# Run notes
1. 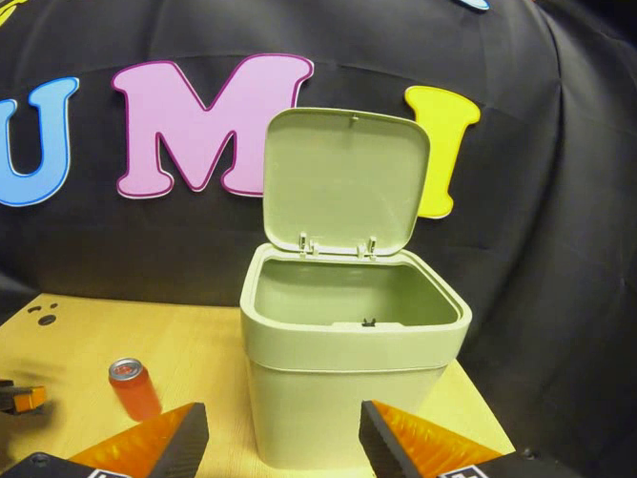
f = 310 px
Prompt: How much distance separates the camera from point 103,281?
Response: I'd estimate 0.614 m.

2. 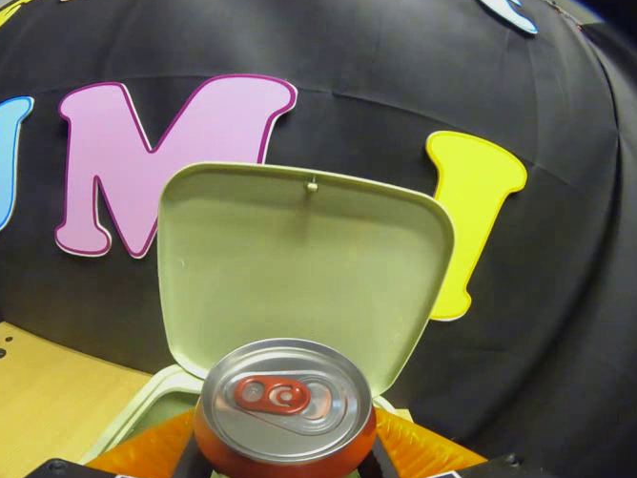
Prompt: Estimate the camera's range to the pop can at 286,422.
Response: The pop can at 286,422 sits about 0.076 m away.

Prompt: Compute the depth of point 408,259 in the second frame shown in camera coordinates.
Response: Point 408,259 in the second frame shown sits about 0.184 m away.

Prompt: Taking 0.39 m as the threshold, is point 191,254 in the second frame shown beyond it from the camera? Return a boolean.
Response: False

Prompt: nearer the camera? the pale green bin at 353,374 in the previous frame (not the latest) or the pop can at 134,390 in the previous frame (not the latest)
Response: The pale green bin is nearer the lens.

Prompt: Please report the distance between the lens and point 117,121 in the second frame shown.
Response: Point 117,121 in the second frame shown sits about 0.315 m away.

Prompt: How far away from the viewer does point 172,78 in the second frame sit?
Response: Estimated at 0.310 m.

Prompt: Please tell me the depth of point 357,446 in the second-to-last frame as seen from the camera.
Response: Close to 0.271 m.

